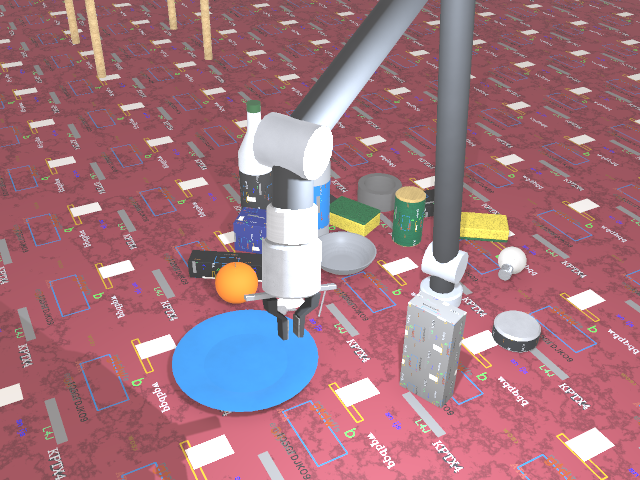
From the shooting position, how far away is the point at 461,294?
138.4 cm

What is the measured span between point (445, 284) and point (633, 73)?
60.56 inches

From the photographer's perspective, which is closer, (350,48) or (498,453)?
(350,48)

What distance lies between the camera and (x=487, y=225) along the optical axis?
1.59 meters

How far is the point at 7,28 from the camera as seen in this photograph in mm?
2782

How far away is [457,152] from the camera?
3.807ft

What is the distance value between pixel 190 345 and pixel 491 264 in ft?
2.17

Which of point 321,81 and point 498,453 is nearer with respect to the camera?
point 321,81

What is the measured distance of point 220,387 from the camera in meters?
1.21

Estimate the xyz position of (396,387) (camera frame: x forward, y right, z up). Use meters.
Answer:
(1.219, 0.132, -0.254)

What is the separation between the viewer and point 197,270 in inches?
57.32

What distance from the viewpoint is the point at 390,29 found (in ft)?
2.80

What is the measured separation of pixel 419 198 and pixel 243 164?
0.38m

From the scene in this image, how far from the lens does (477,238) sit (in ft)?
5.22

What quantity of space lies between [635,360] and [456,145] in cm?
52.6

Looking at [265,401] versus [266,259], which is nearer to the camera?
[266,259]

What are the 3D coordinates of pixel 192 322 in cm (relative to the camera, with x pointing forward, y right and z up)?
(135.2, -24.3, -15.7)
